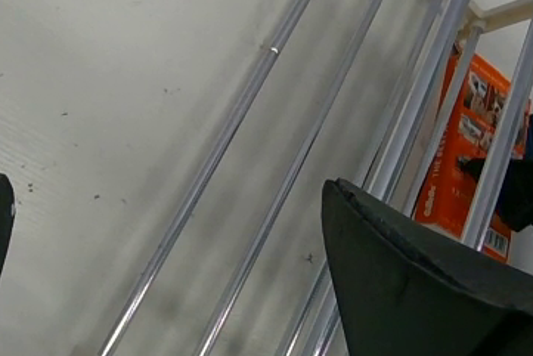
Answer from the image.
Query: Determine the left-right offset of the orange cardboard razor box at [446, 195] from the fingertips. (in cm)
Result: Approximately 22.5 cm to the right.
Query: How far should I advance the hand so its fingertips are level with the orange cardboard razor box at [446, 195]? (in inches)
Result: About 7.5 in, forward only.
